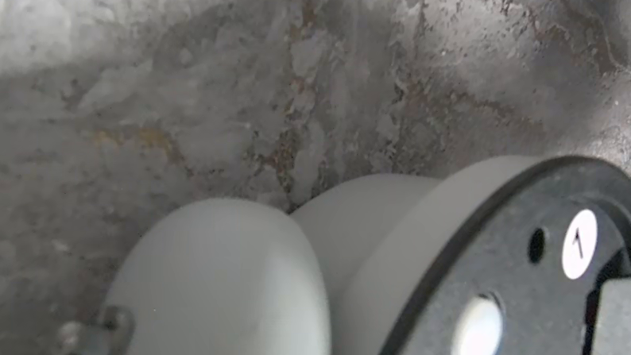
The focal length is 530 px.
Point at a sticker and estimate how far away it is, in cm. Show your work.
Position in the image: (582, 227)
Edge pixels: (574, 278), (584, 209)
Span in pixels = sqrt((584 - 574)^2 + (278 - 209)^2) = 70 px
Physical span: about 1.2 cm
Depth = focal length * physical span / span in pixels = 530 * 1.2 / 70 = 9.1 cm
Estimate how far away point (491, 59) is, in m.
0.153
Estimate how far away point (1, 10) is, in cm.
7.8
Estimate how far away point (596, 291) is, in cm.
10.6
